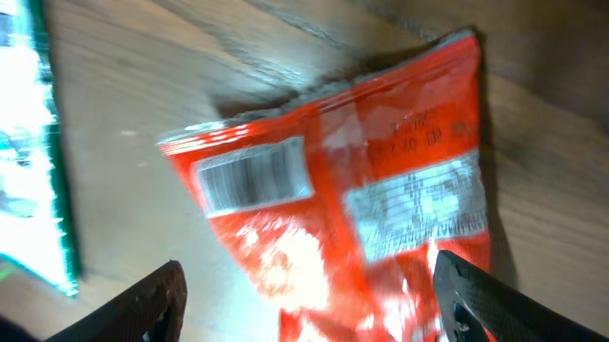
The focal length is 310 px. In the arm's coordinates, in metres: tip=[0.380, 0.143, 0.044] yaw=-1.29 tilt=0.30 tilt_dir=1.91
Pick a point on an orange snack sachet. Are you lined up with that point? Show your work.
Orange snack sachet: pixel (335, 184)
Where the gripper would land: (326, 221)
Error right in the picture ~ 0.002 m
Error up in the picture ~ 0.017 m
Picture right, in the arm's axes = (cos(yaw), sin(yaw)) = (cos(-1.29), sin(-1.29)) = (0.277, -0.961)
Picture up, in the arm's axes = (-sin(yaw), cos(yaw)) = (0.961, 0.277)
Move = error right * picture right + error up * picture up = 0.002 * (0.277, -0.961) + 0.017 * (0.961, 0.277) = (0.017, 0.003) m
Goal = tip + move = (0.380, 0.143) + (0.017, 0.003) = (0.397, 0.146) m
Distance to move = sqrt(0.017**2 + 0.003**2) = 0.017 m
Lined up (within 0.02 m)? 0.017 < 0.02, so yes
